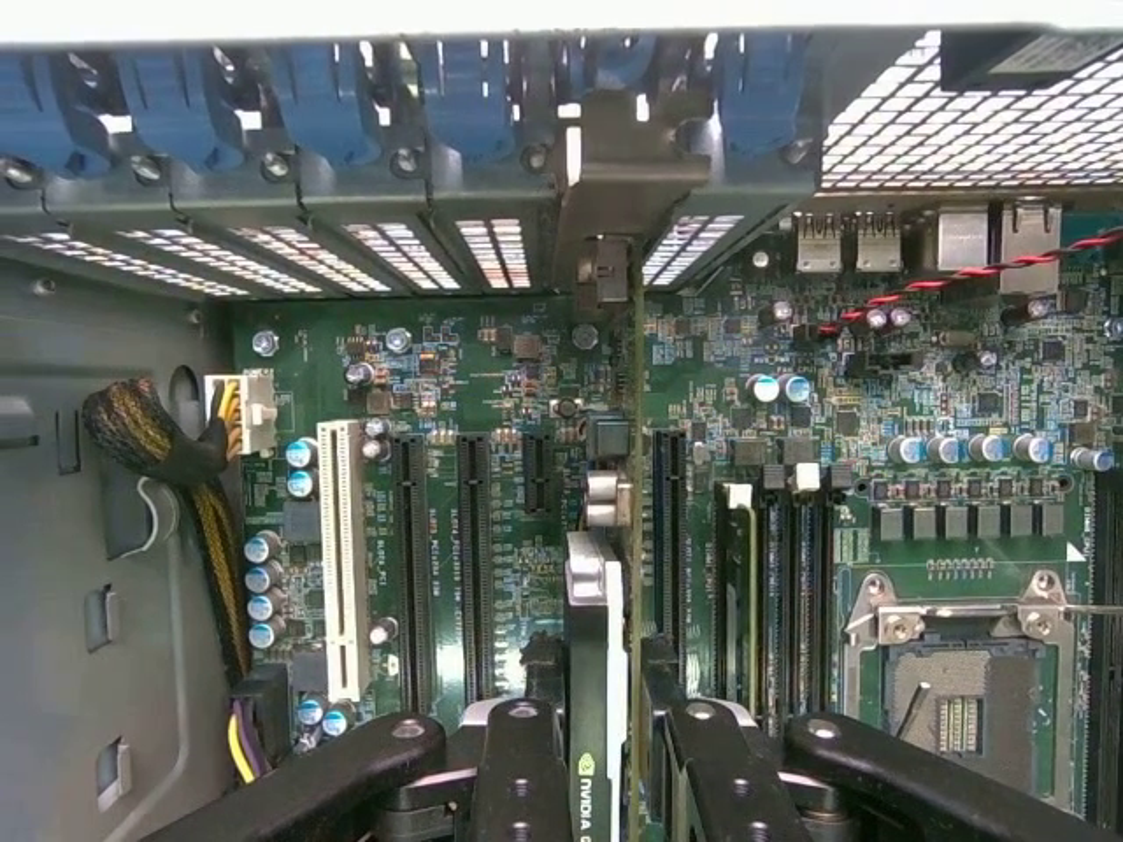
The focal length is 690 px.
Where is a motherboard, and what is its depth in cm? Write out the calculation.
Position in the image: (867, 539)
Endpoints: (242, 466), (1094, 535)
Size in pixels = sqrt((1094 - 242)^2 + (535 - 466)^2) = 855 px
Actual size: about 27.6 cm
Depth = focal length * actual size / size in pixels = 690 * 27.6 / 855 = 22.3 cm
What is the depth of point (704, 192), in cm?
11.1
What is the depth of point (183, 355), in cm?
19.9
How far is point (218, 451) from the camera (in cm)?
17.4
